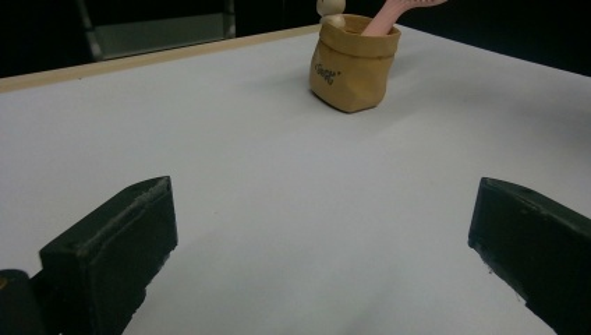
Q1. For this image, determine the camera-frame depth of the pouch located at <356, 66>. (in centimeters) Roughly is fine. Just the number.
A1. 28

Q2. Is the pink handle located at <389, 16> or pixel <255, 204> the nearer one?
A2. pixel <255, 204>

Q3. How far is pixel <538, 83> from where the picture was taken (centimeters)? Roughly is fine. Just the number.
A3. 44

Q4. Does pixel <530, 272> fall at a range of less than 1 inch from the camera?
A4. No

